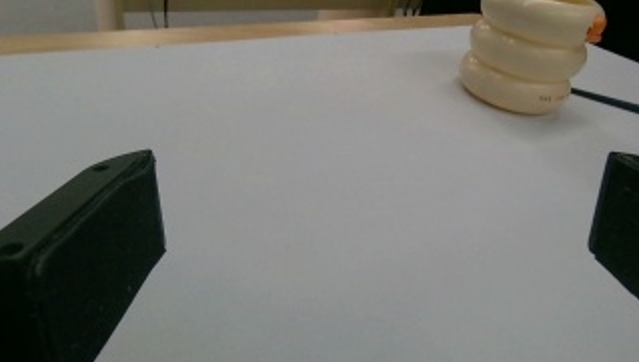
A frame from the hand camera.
> Please compute the straight-line distance between the point at (569,337) and the small orange knob at (595,29).
10.2 in
> The point at (137,229) from the point at (385,135), distance?
10.2 in
> Along the viewing direction, how far away is the small orange knob at (595,29)?
13.2 in
> Next: the point at (137,229) or the point at (59,175), which is closer to the camera?
the point at (137,229)
